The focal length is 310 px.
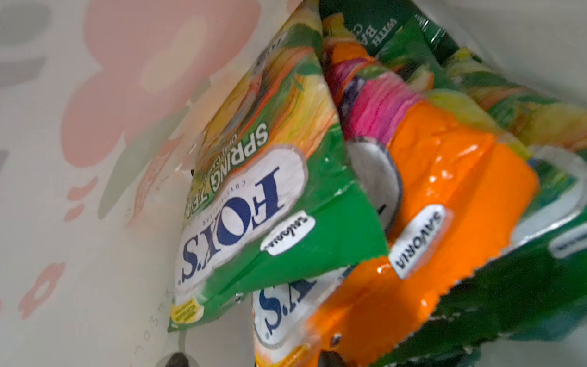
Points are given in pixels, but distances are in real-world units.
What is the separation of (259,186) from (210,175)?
0.182ft

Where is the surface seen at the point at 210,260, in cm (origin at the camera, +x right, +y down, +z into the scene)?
(-3.9, 3.4, 14.0)

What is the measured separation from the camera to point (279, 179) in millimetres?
122

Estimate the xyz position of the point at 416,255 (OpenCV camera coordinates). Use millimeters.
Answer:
(36, 21, 99)

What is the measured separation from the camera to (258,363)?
13.8cm

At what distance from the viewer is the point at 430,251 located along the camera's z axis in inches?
3.81

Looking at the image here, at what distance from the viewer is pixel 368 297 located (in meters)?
0.109

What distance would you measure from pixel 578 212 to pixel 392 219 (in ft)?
0.185

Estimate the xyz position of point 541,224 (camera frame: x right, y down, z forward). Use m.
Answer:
(0.078, 0.013, 0.111)

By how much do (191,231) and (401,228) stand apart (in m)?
0.111

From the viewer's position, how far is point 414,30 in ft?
0.602

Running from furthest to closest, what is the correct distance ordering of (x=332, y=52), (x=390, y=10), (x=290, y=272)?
(x=390, y=10), (x=332, y=52), (x=290, y=272)

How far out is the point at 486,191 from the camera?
9.2 cm

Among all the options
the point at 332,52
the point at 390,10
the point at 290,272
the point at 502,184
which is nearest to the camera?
the point at 502,184

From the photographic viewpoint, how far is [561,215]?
0.110m

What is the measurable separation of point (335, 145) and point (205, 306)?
88 millimetres

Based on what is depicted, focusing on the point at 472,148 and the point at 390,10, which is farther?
the point at 390,10

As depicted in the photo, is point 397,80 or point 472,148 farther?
point 397,80

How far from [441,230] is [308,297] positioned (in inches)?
2.08

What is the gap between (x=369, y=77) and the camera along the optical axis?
12.7 cm

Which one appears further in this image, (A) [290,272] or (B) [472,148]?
(A) [290,272]

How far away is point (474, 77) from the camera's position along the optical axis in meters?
0.177

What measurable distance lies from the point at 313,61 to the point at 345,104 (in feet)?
0.089
